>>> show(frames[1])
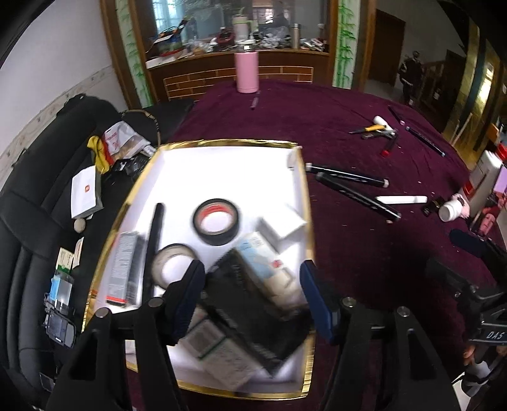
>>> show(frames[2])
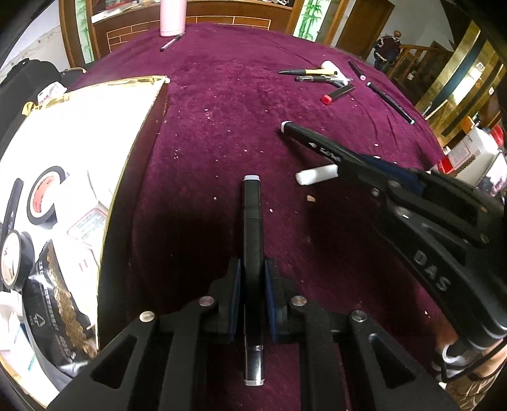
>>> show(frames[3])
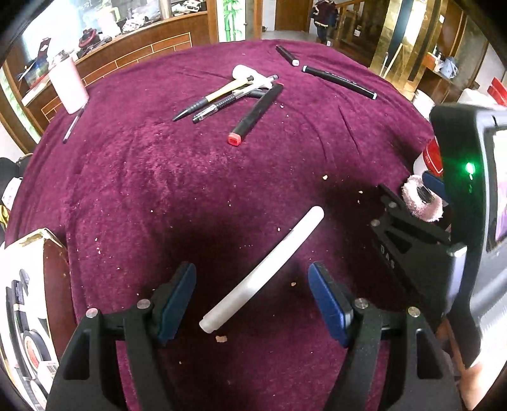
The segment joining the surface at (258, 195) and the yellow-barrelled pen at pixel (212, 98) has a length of 15.7 cm.
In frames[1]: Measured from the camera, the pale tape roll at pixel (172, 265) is 20.1 cm away.
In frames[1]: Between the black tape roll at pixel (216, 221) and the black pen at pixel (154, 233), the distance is 8.3 cm.
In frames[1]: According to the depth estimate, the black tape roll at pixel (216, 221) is 24.4 cm from the camera.
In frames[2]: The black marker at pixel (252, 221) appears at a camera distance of 12.7 cm.
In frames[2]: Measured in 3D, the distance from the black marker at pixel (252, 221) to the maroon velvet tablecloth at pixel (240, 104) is 15.4 cm.
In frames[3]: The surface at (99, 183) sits 17.2 cm from the camera.
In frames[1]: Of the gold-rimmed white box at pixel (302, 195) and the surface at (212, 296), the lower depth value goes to the surface at (212, 296).
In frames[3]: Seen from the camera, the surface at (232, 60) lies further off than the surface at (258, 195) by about 14.6 cm.
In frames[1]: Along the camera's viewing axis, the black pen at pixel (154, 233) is 22.4 cm out.
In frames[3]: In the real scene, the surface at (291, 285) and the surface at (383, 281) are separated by 8.4 cm, point to point.
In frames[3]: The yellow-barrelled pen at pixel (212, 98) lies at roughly 22.0 cm from the camera.
